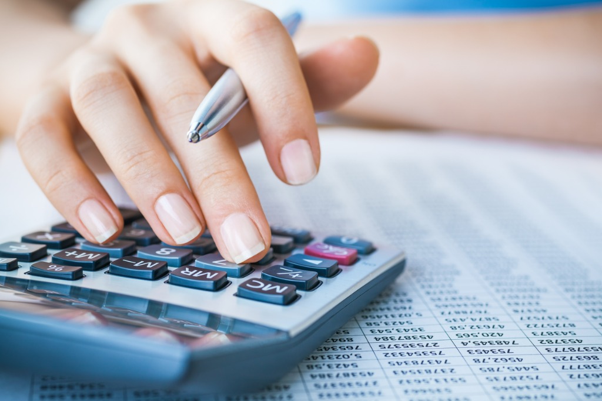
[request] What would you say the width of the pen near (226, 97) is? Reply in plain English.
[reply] It measures about 0.9 centimetres.
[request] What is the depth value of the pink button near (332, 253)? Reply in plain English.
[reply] Around 23.5 centimetres.
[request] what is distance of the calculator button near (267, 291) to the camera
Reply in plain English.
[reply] Maybe 20.5 centimetres.
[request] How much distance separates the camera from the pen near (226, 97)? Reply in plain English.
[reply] It's 23.7 centimetres away.
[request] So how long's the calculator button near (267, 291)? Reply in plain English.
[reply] About 1.4 centimetres, I think.
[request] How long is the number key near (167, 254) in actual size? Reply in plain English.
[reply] My estimate is 1.5 centimetres.
